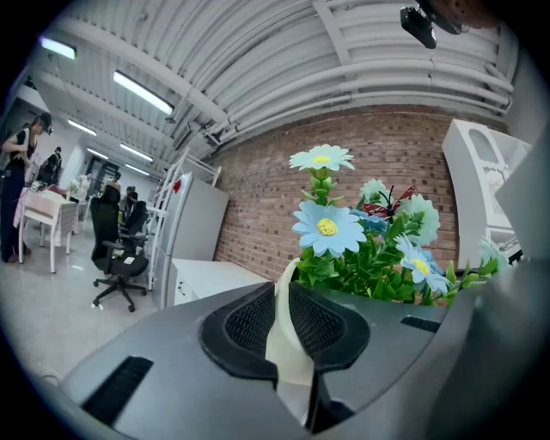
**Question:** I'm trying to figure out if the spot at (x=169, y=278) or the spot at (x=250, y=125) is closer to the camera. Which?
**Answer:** The spot at (x=169, y=278)

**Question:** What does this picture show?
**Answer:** It shows a fisheye view of a gripper holding a pale object beside flowers in a bright indoor workspace.

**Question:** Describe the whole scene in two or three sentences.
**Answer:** A gripper with black ridged fingers holds a pale, curved object in front of a bunch of blue and pale green daisy-like flowers with green leaves. Behind them are a brick wall, a white cabinet and a white counter. On the left, the room opens out to office chairs, tables and people under a white ceiling with strip lights.

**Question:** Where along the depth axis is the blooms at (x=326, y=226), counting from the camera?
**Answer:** 0.3 feet

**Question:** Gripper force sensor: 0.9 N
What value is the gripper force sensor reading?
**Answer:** The gripper force sensor reads 0.9 N.

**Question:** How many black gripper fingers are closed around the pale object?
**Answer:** There are two black gripper fingers.

